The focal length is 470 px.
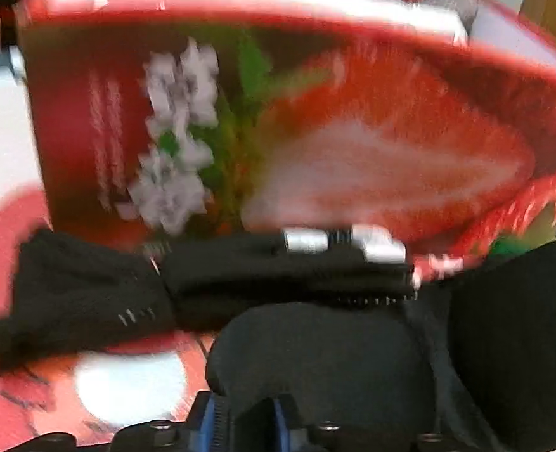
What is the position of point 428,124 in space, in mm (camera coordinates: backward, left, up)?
(-203, -68, 47)

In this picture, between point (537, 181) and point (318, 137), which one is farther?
point (537, 181)

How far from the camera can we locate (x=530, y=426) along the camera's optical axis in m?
0.166

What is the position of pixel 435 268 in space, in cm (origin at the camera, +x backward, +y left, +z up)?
(-26.2, -9.1, -2.2)

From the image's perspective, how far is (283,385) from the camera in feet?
0.524

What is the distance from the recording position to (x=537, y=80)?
0.634 feet

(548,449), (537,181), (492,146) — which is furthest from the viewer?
(537,181)

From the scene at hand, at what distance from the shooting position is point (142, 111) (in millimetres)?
175

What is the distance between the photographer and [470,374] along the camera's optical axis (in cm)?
18.6

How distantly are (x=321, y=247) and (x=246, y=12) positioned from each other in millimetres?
106

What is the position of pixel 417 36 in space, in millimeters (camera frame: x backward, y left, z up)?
(-173, -56, 77)

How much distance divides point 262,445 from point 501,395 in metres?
0.104

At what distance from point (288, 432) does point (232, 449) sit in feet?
0.155

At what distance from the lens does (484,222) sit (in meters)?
0.256

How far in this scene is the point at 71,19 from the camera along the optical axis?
0.143 meters

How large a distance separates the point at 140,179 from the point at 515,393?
0.599ft

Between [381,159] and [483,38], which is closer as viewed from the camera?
[381,159]

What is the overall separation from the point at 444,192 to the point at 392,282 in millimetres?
61

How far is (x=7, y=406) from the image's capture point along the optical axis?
0.528 ft

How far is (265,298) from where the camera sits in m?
0.196

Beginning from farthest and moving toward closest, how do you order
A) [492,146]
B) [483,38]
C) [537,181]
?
[483,38], [537,181], [492,146]

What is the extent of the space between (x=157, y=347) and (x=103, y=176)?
7.8cm

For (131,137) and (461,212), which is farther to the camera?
(461,212)
